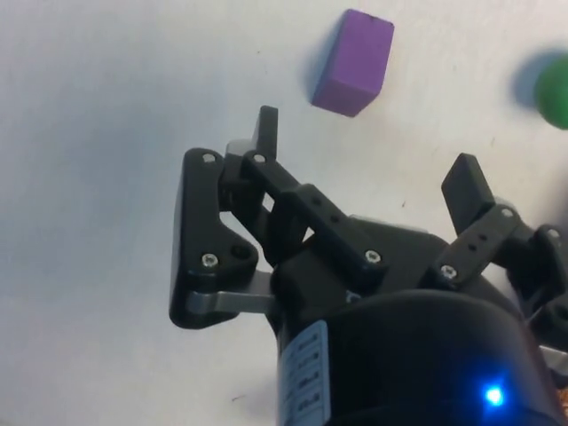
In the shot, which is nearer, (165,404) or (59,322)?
(59,322)

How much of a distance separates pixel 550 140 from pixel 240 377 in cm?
31.4

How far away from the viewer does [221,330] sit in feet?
1.468

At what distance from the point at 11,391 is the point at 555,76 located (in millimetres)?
499

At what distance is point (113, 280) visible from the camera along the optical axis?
0.413 meters

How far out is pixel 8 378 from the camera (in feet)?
1.575

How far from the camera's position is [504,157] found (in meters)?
0.355

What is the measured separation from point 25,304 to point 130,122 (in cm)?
18.9

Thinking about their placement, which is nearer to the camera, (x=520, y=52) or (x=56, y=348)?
(x=520, y=52)

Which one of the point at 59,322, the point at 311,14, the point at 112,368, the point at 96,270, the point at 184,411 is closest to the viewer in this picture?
the point at 311,14

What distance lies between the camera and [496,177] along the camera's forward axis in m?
0.364

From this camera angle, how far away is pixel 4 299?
42.3 cm

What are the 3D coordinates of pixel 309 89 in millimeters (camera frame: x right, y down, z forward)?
(14, -80, 325)

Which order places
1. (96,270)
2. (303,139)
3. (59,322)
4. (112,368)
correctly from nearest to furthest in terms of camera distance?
1. (303,139)
2. (96,270)
3. (59,322)
4. (112,368)

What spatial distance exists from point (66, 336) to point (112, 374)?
0.187 feet

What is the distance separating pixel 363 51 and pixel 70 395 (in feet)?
1.310

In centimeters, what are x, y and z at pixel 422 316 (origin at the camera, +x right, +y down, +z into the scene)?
(2.9, 2.0, 11.3)

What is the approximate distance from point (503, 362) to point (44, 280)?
38.0cm

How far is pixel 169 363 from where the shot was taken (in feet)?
1.543

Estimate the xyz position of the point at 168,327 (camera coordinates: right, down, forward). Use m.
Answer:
(-0.097, 0.087, 0.445)

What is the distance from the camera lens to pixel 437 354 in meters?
0.106

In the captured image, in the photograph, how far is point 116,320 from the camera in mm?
438

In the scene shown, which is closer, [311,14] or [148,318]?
[311,14]
